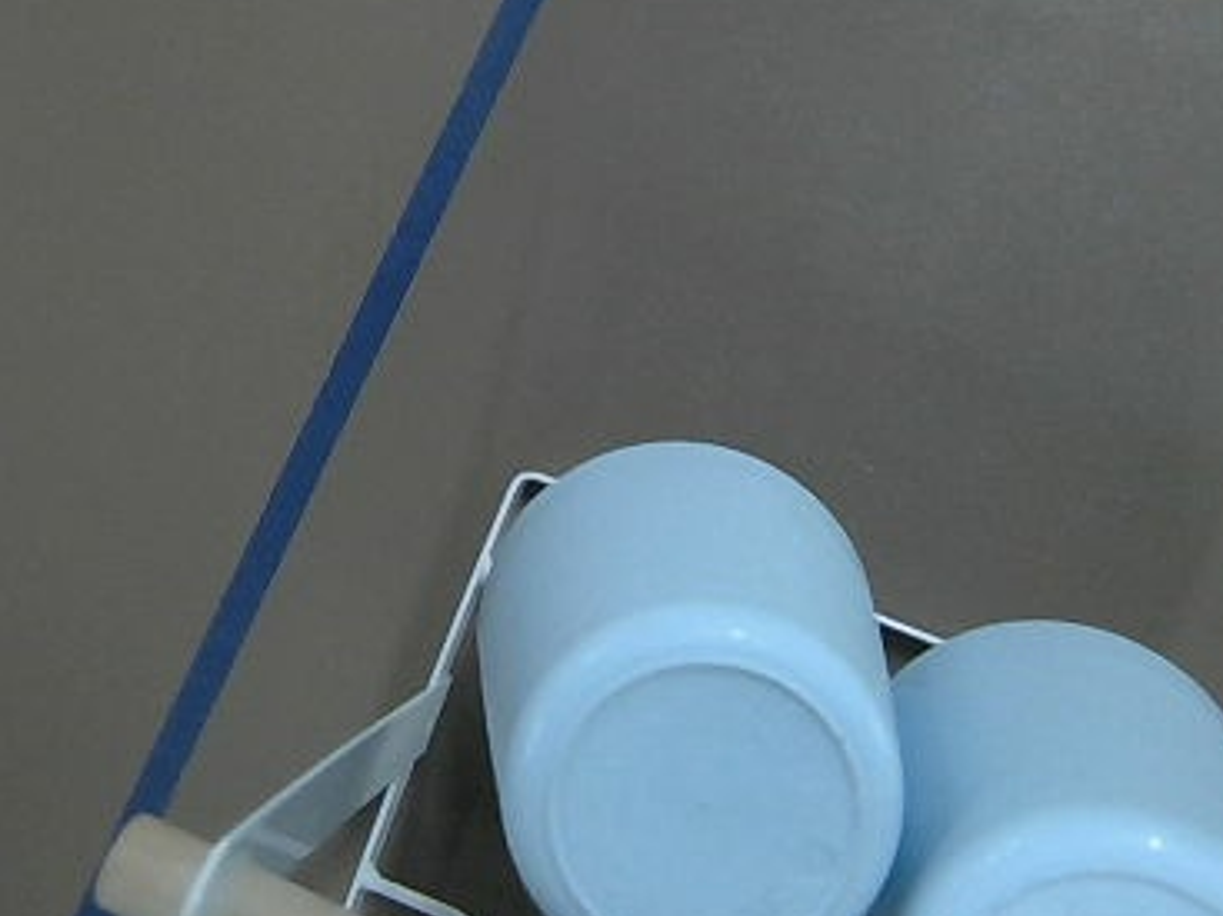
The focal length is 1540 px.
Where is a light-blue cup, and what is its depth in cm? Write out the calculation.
Position in the image: (684, 681)
Edges: (491, 748), (886, 686)
Apparent size = sqrt((886 - 491)**2 + (748 - 686)**2) = 400 px
Real size ~ 5.7 cm
Distance from the camera = focal length * real size / apparent size = 1540 * 5.7 / 400 = 21.9 cm
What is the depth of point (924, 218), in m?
0.380
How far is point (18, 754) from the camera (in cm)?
39.3
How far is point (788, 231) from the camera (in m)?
0.384
